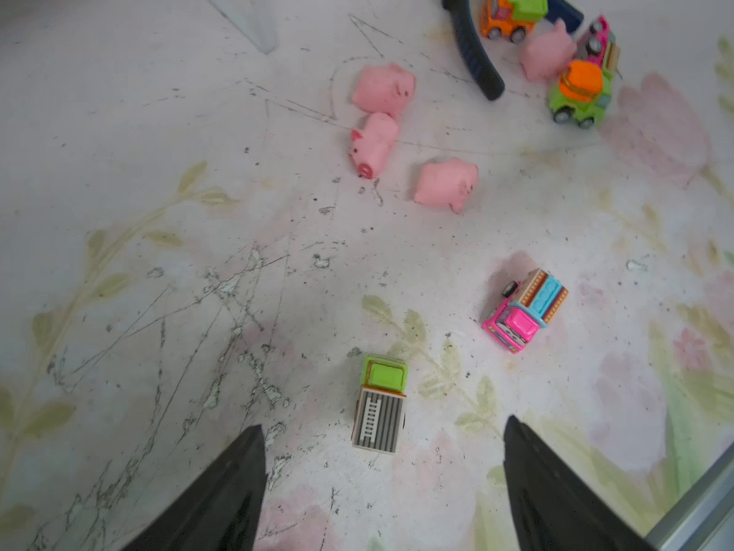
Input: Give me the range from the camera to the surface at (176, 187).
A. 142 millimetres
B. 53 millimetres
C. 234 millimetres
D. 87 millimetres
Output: C
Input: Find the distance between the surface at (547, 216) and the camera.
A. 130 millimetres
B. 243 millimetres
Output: B
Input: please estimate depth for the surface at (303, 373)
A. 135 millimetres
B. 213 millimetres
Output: B
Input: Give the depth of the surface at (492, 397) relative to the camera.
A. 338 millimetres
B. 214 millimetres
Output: B
